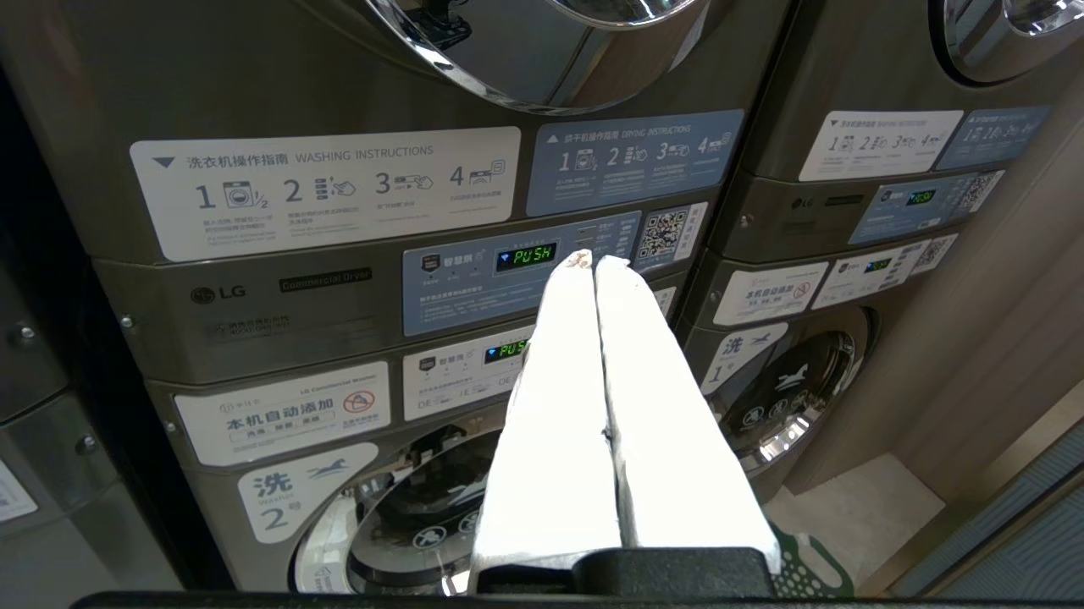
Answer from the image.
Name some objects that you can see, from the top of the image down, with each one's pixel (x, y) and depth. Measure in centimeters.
- gray washing machine: [876, 121]; 71.1 cm
- gray washing machine: [251, 187]; 40.4 cm
- gray washing machine: [771, 348]; 100.2 cm
- gray washing machine: [367, 474]; 68.2 cm
- gray washing machine: [71, 529]; 53.9 cm

